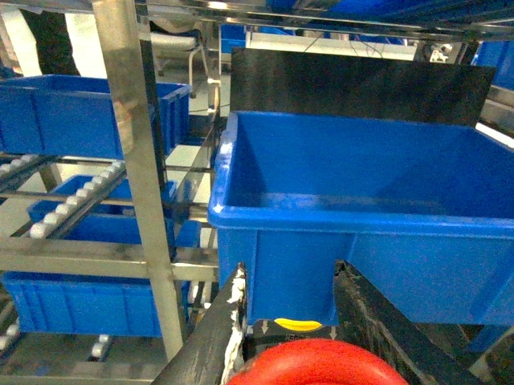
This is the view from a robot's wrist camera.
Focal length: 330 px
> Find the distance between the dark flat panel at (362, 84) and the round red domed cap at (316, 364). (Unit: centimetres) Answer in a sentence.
The direct distance between the dark flat panel at (362, 84) and the round red domed cap at (316, 364) works out to 58.3 centimetres.
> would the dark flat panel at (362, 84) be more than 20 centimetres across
no
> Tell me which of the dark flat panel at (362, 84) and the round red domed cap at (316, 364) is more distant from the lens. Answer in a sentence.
Of the dark flat panel at (362, 84) and the round red domed cap at (316, 364), the one sitting further away is the dark flat panel.
